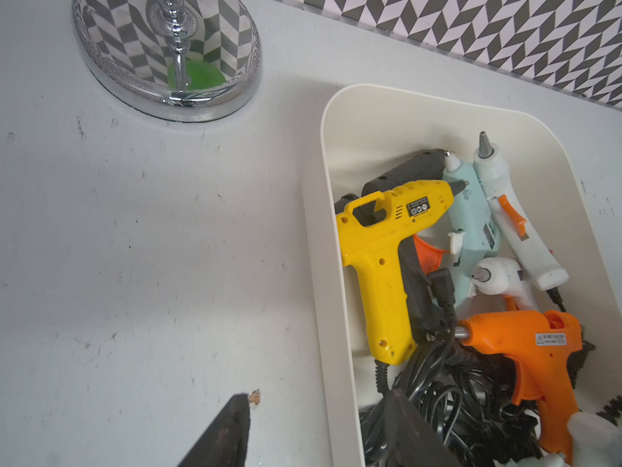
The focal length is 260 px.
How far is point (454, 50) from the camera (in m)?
0.407
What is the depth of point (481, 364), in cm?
21.4
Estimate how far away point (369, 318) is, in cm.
20.2
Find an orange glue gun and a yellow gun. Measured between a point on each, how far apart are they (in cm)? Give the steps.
Orange glue gun: at (537, 339), depth: about 20.7 cm
Yellow gun: at (418, 201), depth: about 20.7 cm
Offset in the image plane: about 14.0 cm
Depth offset = 20.7 - 20.7 = 0.0 cm
Distance = sqrt(offset in the image plane^2 + depth offset^2) = sqrt(14.0^2 + 0.0^2) = 14.0 cm
